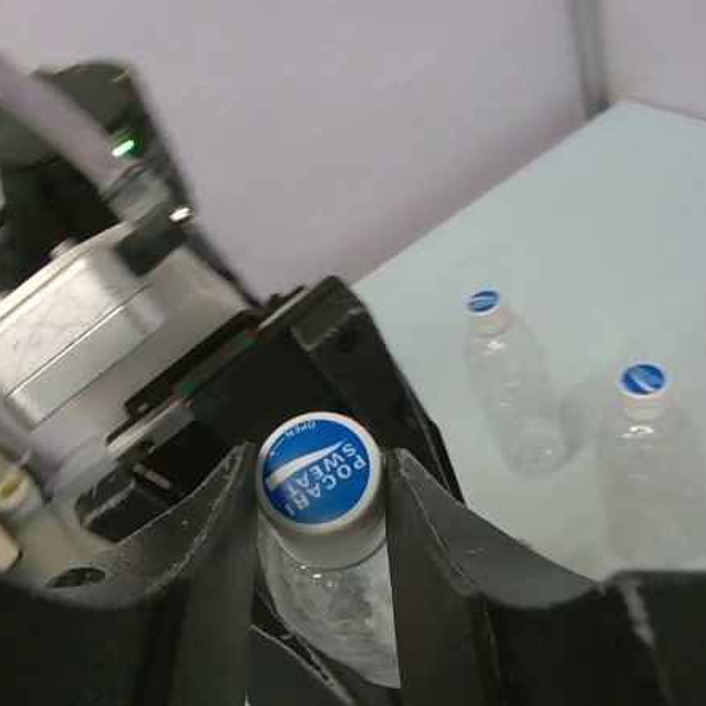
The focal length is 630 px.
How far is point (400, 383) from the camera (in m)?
0.196
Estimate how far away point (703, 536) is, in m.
0.498
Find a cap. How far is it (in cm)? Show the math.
Location: (646, 391)
Edge pixels: (644, 364), (644, 419)
Span in pixels = 419 − 364 = 55 px
Actual span ≈ 3.4 cm
Distance = focal length × actual span / span in pixels = 630 × 3.4 / 55 = 38.9 cm
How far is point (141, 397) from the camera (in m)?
0.190
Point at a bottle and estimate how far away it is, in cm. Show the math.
Location: (504, 357)
Edge pixels: (478, 394), (547, 371)
Span in pixels = √((547 − 478)² + (394 − 371)²) = 73 px
Actual span ≈ 6.0 cm
Distance = focal length × actual span / span in pixels = 630 × 6.0 / 73 = 51.8 cm
